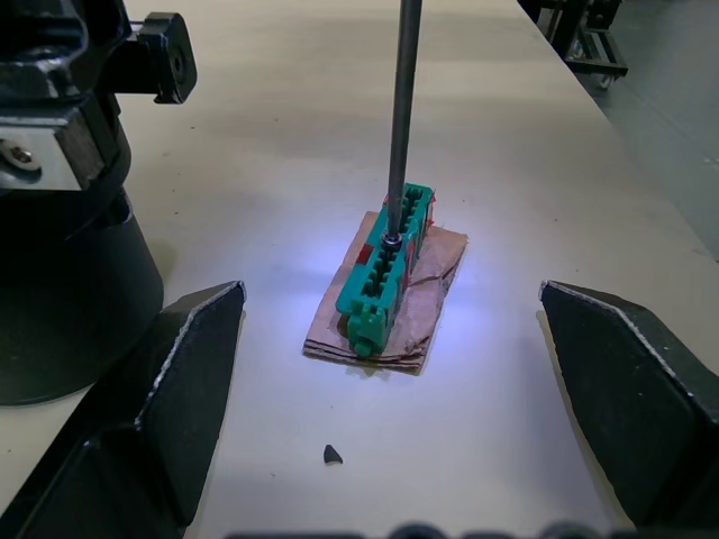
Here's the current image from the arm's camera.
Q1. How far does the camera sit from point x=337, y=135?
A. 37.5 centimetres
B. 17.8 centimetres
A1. B

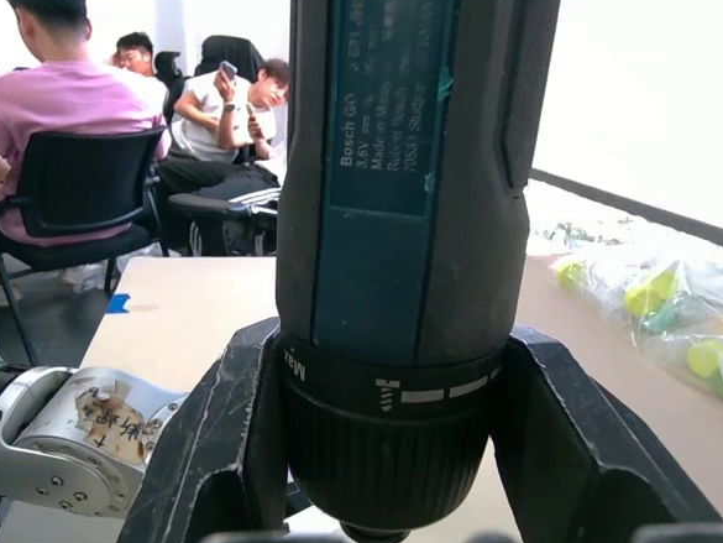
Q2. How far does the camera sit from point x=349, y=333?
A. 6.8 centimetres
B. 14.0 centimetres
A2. A

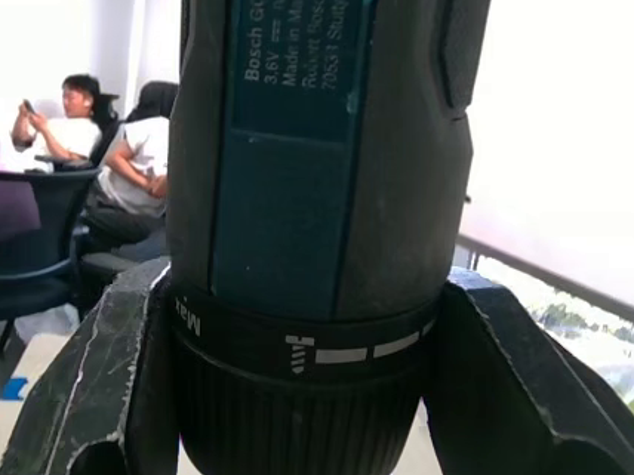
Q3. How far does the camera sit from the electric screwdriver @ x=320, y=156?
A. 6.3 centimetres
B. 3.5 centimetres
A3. A

